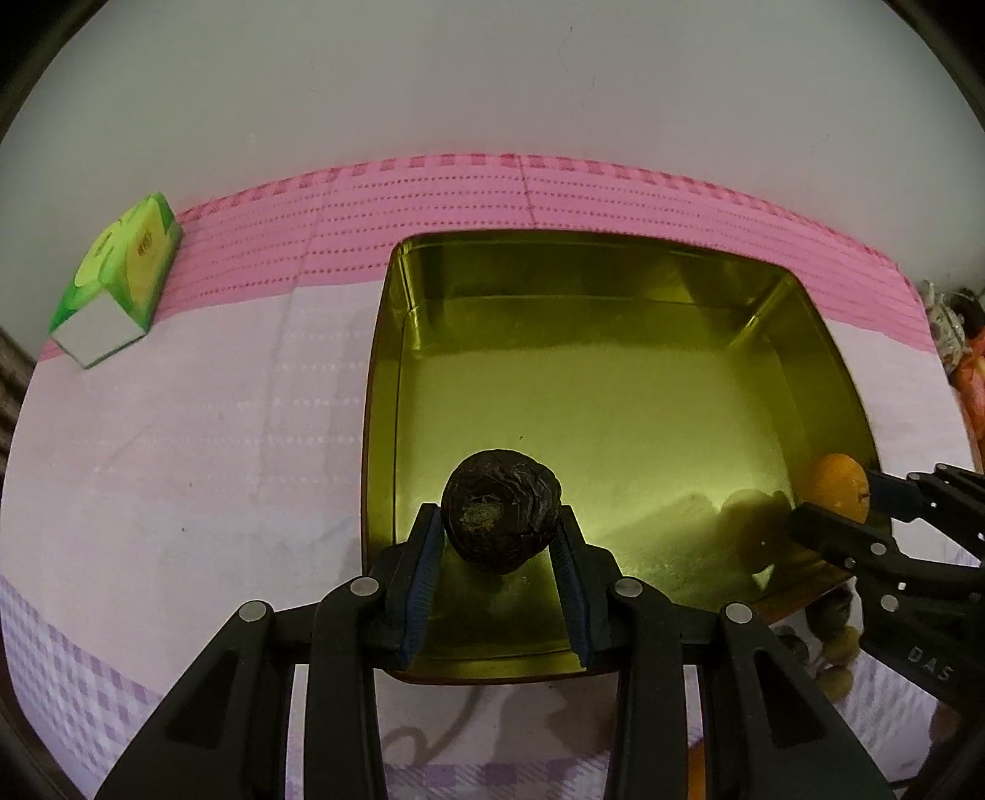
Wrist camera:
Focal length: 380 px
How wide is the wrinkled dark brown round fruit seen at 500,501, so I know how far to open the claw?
3.6 cm
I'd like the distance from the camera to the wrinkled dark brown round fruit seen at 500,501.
10.9 cm
